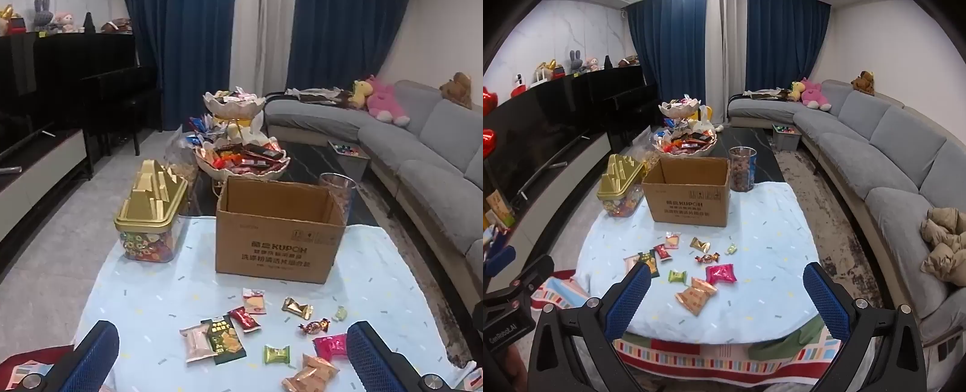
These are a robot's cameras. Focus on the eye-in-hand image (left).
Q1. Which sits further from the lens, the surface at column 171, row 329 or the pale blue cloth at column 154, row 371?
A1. The surface at column 171, row 329

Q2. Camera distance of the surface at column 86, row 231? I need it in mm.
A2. Approximately 1307 millimetres

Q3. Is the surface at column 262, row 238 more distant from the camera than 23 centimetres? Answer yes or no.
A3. Yes

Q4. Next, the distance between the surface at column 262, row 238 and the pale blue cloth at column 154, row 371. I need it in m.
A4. Approximately 0.297 metres

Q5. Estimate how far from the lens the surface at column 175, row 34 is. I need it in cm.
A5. Approximately 243.4 centimetres

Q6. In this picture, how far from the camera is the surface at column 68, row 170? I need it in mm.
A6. Approximately 1520 millimetres

